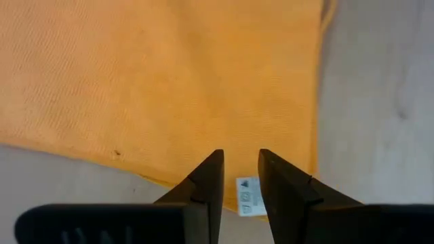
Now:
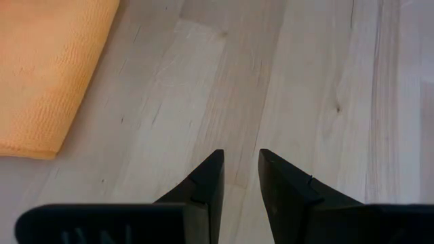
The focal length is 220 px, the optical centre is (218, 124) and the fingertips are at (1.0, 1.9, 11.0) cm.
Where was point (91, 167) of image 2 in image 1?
[119, 172]
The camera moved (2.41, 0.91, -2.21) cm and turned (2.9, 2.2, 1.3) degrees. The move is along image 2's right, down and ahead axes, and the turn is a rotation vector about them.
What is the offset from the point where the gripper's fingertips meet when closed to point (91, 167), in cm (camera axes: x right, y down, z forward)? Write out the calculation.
In image 1: (119, 172)
Lens distortion: small
Corrected for the turn = (119, 172) rotated by (-2.9, -2.2, -1.3) degrees = (109, 187)
Parallax in y = 187 - 167 = 20 px
Pixels from centre = 187 - 124 = 63 px
Depth = (focal length * move down - pixels from centre * move ahead) / parallax = (220 * 0.91 - 63 * (-2.21)) / 20 = (200.2 - (-139.23)) / 20 = 339.43 / 20 = 17.0 cm
Right of the camera = (x - centre x) * depth / focal length = (91 - 218) * 17.0 / 220 = -9.8 cm
Down from the camera = (y - centre y) * depth / focal length = (167 - 124) * 17.0 / 220 = 3.3 cm
Offset = (right, down, depth) - fingertips = (-9.8, 3.3, 17.0) - (1.0, 1.9, 11.0) = (-10.8, 1.4, 6.0) cm
Would closing now pinch that exact spot? no
